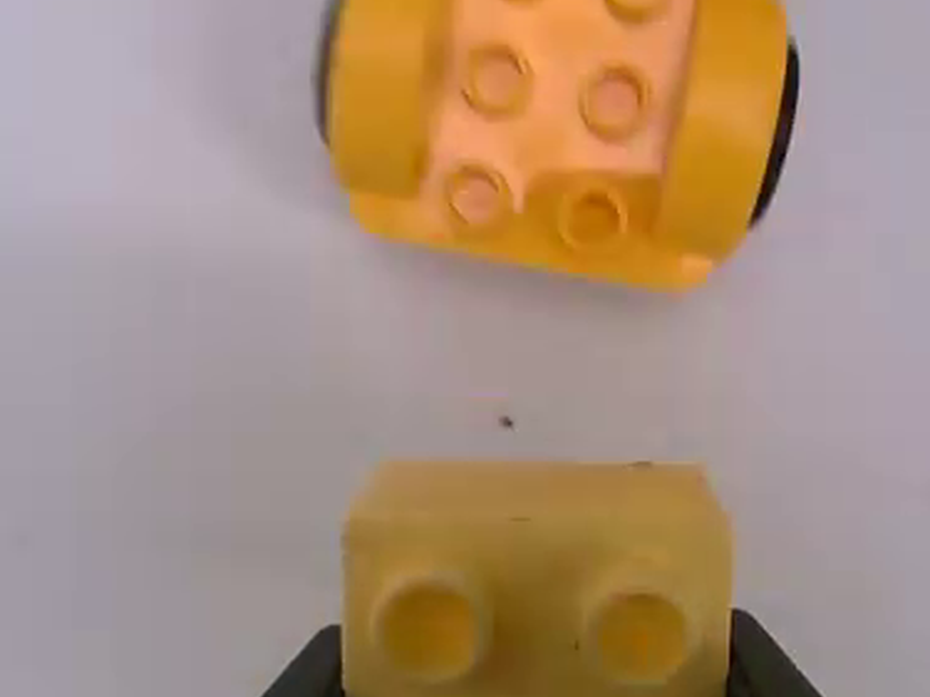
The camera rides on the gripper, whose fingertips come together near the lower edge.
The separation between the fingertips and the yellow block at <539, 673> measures 18 mm.
